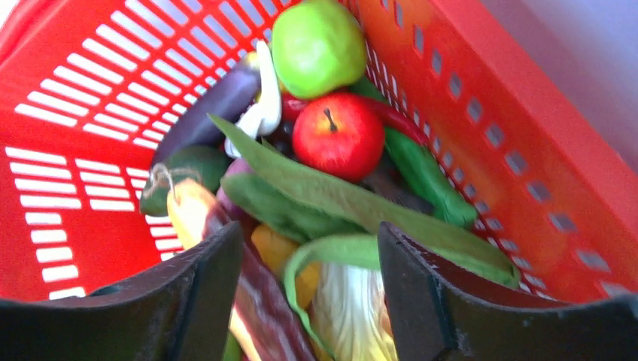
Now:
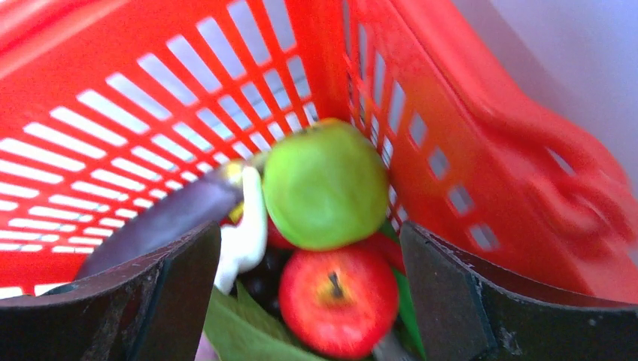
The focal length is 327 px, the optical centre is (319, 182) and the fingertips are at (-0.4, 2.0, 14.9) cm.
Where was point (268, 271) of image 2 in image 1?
[285, 134]
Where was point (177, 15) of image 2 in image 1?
out of view
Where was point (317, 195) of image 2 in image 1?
[307, 42]
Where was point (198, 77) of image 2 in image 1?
out of view
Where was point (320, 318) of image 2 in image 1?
[320, 143]
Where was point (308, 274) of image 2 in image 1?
[310, 116]
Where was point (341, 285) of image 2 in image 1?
[334, 118]
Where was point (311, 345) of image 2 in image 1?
[316, 165]
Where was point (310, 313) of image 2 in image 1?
[313, 141]
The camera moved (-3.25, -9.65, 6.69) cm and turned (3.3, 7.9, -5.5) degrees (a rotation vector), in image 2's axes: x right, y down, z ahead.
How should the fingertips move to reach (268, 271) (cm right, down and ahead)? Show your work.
In image 1: (285, 134)
Lens distortion: small
With the camera's turn undone = (285, 134) rotated by (-3.3, -7.9, 5.5) degrees = (243, 147)
Disparity in y = 147 − 271 = -124 px
Pixels from centre = 147 − 182 = -35 px
Depth = (focal length × move down − pixels from centre × move ahead) ÷ disparity = (327 × (-9.65) − (-35) × 6.69) ÷ (-124) = (-3155.55 − (-234.15)) ÷ (-124) = -2921.4 ÷ (-124) = 23.6 cm
Right of the camera = (x − centre x) × depth ÷ focal length = (268 − 319) × 23.6 ÷ 327 = -3.7 cm
Down from the camera = (y − centre y) × depth ÷ focal length = (271 − 182) × 23.6 ÷ 327 = 6.4 cm
From the fingertips = (right, down, depth) − fingertips = (-3.7, 6.4, 23.6) − (-0.4, 2.0, 14.9) = (-3.3, 4.4, 8.7) cm
Is that point where the fingertips would close? no
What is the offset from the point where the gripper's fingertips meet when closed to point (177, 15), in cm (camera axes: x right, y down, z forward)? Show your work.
In image 1: out of view, so can't triangulate
Depth by eye ≈ 13.6 cm
Right of the camera ≈ -6.0 cm
Down from the camera ≈ -7.1 cm
From the fingertips = (right, down, depth) − fingertips = (-6.0, -7.1, 13.6) − (-0.4, 2.0, 14.9) = (-5.6, -9.1, -1.3) cm
Is that point where the fingertips would close? no
